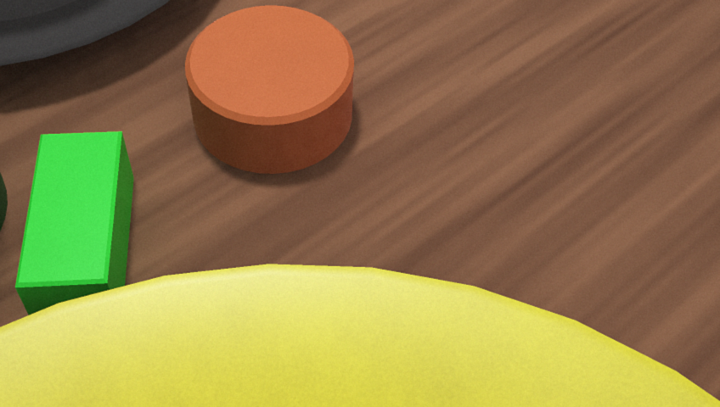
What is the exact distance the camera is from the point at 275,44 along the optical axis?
251 millimetres

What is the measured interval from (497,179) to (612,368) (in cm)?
7.4

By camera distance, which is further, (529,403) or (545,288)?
(545,288)

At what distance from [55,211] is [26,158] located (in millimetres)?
42

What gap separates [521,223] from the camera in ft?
0.807

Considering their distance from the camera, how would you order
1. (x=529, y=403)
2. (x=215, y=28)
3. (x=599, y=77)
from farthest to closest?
(x=599, y=77) → (x=215, y=28) → (x=529, y=403)

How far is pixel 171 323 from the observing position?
0.656 ft

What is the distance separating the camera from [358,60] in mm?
280

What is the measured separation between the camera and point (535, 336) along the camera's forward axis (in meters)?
0.199

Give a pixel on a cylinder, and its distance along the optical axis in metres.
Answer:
(270,88), 0.241 metres

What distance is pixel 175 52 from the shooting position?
0.280 m

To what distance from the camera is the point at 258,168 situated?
9.83 inches

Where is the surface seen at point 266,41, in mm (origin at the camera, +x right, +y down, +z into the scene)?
(-25, -43, 252)

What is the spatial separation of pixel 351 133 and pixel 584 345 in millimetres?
96

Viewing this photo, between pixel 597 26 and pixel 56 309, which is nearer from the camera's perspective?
pixel 56 309

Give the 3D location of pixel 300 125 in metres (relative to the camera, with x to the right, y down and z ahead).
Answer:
(-0.015, -0.020, 0.239)

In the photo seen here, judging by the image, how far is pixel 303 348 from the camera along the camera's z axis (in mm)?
201
